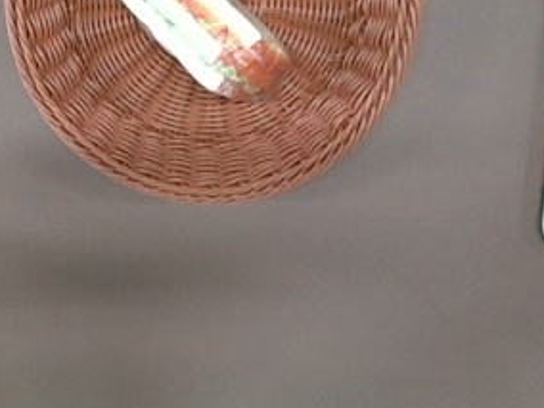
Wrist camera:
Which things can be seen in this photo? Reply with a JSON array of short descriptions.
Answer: ["round reddish-brown woven basket", "wrapped item resembling a sandwich", "grey surface", "sliver of a dark-edged object at the right edge"]
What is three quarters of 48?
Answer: It is 36.
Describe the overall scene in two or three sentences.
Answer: A round, reddish-brown woven basket sits on a plain grey surface, partly cut off by the top of the view. Inside it is a wrapped item that looks like a sandwich, with white, orange and green colouring. The rest of the surface is mostly empty, apart from a sliver of a dark-edged object at the right edge.
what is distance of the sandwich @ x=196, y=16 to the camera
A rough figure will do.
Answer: 0.48 m.
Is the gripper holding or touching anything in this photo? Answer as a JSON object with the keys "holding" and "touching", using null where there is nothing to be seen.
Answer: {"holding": null, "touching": null}
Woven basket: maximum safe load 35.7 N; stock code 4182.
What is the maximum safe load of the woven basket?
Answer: The maximum safe load of the woven basket is 35.7 N.
